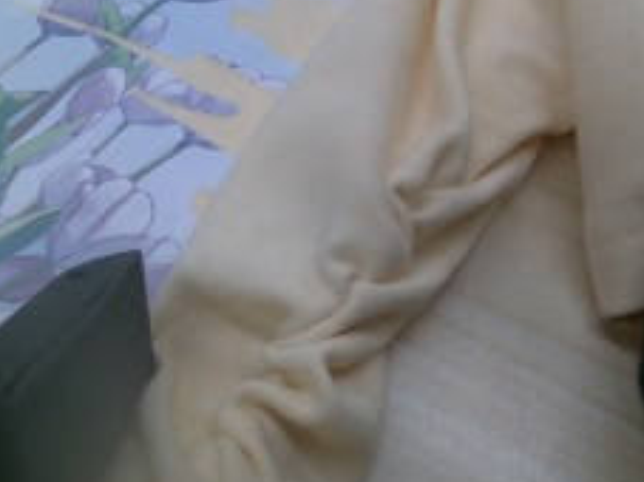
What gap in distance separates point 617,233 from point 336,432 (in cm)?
5.4

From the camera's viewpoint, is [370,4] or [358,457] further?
[370,4]

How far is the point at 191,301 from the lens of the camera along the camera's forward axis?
8.9 cm

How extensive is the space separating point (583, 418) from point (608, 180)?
3.9 centimetres

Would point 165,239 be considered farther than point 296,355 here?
Yes

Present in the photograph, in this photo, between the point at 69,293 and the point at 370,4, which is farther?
the point at 370,4

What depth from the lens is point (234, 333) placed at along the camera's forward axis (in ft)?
0.309

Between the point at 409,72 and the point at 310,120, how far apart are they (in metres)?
0.023

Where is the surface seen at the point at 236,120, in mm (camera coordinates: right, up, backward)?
(-18, 25, -129)

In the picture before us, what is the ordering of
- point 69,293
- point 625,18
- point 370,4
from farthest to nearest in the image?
point 370,4
point 625,18
point 69,293

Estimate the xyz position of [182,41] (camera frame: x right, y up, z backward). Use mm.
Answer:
(-31, 45, -142)

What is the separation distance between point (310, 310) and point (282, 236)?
0.013 meters

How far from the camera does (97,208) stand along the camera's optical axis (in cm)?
12.0

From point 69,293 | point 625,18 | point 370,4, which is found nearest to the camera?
point 69,293

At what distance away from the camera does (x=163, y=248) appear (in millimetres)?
115

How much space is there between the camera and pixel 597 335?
10.3 cm

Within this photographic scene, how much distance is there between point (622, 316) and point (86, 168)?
104 millimetres

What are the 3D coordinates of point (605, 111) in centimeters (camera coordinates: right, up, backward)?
(4.8, 2.2, -10.3)

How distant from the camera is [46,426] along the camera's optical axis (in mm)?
66

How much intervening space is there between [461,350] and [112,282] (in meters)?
0.057

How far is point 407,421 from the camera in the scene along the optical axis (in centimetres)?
9.8

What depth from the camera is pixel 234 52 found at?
139 mm

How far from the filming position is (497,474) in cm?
9.3
